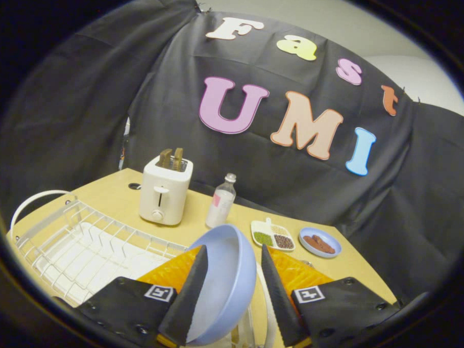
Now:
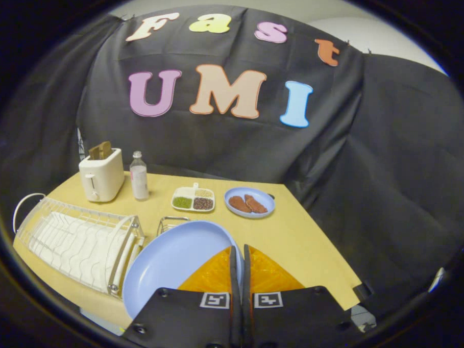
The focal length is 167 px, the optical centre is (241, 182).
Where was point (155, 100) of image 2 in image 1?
[232, 115]
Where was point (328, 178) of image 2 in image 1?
[367, 223]
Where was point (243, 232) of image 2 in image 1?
[323, 273]
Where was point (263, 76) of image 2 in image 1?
[340, 118]
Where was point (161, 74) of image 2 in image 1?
[245, 88]
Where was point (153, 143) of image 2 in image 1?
[217, 162]
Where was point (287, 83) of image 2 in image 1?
[357, 129]
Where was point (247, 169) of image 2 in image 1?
[307, 208]
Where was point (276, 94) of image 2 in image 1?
[347, 138]
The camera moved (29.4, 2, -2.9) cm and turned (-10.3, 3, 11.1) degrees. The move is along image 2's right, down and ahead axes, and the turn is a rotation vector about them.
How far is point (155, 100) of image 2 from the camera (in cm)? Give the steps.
Match in image 1: (232, 115)
Lens distortion: too large to triangulate
Depth by eye ≈ 69.9 cm
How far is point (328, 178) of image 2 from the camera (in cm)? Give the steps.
Match in image 1: (367, 223)
Lens distortion: too large to triangulate
Depth by eye ≈ 99.8 cm
